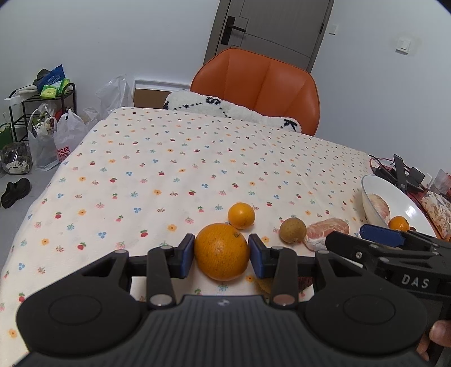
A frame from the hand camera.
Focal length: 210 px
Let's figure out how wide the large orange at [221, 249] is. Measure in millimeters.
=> 36
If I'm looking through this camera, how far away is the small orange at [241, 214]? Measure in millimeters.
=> 189
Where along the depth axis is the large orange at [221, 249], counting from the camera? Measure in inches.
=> 5.1
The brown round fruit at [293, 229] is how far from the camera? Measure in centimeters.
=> 18.8
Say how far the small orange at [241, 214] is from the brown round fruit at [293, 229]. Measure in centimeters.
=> 5.2
